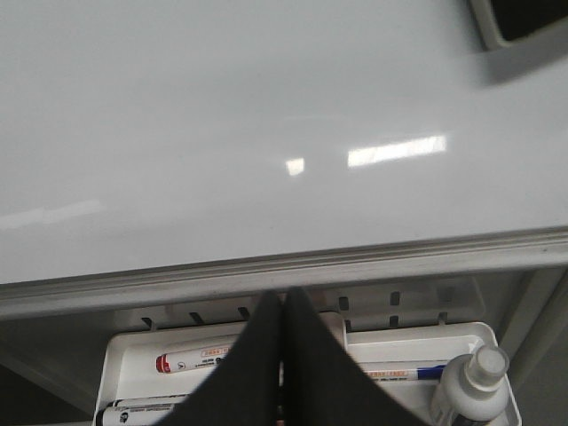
Is the separation between pixel [351, 129] and the camera under 300 millimetres?
Yes.
So how far is pixel [301, 106] from pixel [47, 257]? No need to be exact. Tell me briefly.
157 millimetres
Give the 3D distance separating pixel [351, 129] and pixel [74, 182]. No need to be exact. Tell me briefly.
About 145 millimetres.
What is the depth value of pixel [301, 106]? No need to be exact. Tell me briefly.
Close to 212 millimetres.
dist pixel [389, 207] to pixel [229, 237]? No need to be exact. Tell me briefly.
roughly 82 millimetres
Guess how far pixel [229, 237] is from the lens. No need to be exact. Tell me briefly.
That's 224 millimetres.
